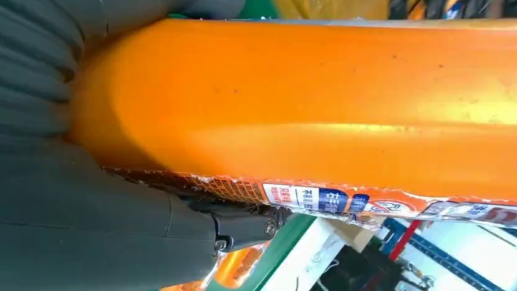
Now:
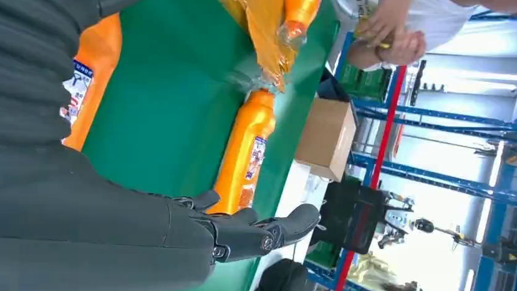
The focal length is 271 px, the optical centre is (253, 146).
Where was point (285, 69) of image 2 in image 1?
hidden
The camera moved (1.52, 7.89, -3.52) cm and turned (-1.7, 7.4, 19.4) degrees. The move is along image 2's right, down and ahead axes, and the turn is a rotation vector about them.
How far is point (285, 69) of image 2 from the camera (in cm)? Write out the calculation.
Same point in image 1: hidden, so can't triangulate
Depth ~ 63.7 cm
